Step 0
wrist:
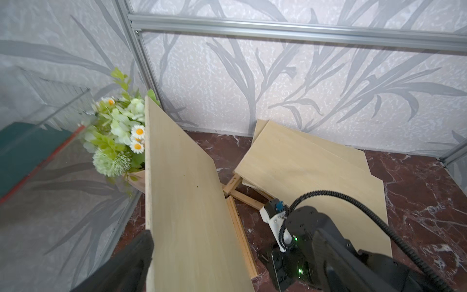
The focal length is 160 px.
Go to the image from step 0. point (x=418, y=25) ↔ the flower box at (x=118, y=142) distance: 744 mm
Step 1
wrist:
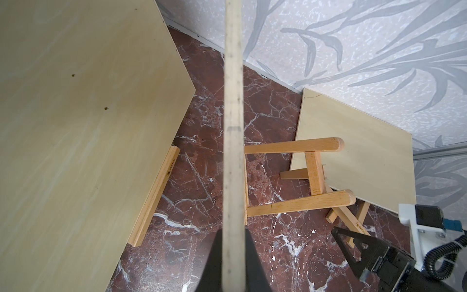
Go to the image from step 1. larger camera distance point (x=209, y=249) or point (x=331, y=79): point (x=331, y=79)
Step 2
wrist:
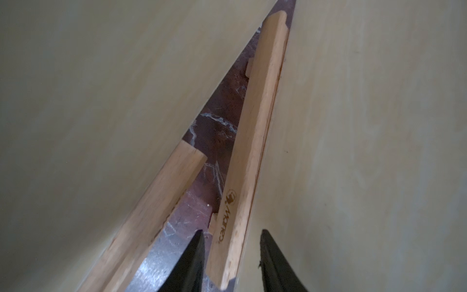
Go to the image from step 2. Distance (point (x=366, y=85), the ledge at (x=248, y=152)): 76 mm
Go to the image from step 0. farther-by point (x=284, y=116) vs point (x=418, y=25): 253 mm
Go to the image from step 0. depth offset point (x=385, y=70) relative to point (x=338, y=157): -114 mm
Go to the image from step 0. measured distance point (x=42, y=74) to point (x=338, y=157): 840 mm
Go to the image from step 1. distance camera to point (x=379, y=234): 544 mm
